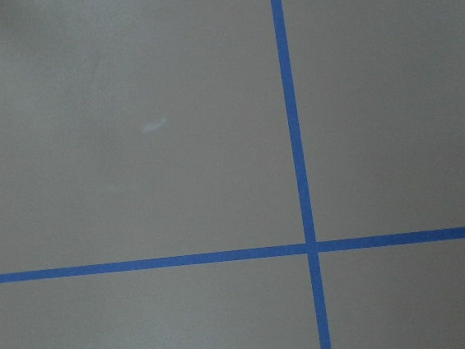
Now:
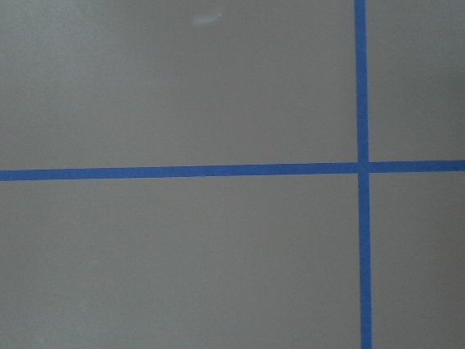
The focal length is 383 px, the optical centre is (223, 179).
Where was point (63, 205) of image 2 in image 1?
[79, 280]
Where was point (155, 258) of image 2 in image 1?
[167, 320]
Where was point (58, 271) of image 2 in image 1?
[87, 339]
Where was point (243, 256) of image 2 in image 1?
[249, 310]
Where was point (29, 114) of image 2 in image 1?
[34, 200]
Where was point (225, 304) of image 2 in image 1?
out of view
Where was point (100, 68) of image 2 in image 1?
[86, 147]
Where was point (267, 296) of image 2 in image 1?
[280, 347]
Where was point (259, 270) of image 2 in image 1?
[267, 322]
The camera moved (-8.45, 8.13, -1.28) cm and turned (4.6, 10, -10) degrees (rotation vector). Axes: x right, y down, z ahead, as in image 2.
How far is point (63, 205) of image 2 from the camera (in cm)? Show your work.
Match in image 1: (79, 280)
Lens distortion: small
With the camera's turn undone = (79, 280) rotated by (-4.6, -10, 10) degrees = (-29, 288)
Parallax in x = -29 - 63 = -92 px
Pixels from centre = -29 - 223 = -252 px
Depth = (focal length * move right - pixels from centre * move ahead) / parallax = (383 * (-8.45) - (-252) * (-1.28)) / (-92) = (-3236.35 - 322.56) / (-92) = -3558.91 / (-92) = 38.7 cm
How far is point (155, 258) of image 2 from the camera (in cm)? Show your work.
Match in image 1: (167, 320)
Lens distortion: small
With the camera's turn undone = (167, 320) rotated by (-4.6, -10, 10) degrees = (64, 345)
Parallax in x = 64 - 155 = -91 px
Pixels from centre = 64 - 223 = -159 px
Depth = (focal length * move right - pixels from centre * move ahead) / parallax = (383 * (-8.45) - (-159) * (-1.28)) / (-91) = (-3236.35 - 203.52) / (-91) = -3439.87 / (-91) = 37.8 cm
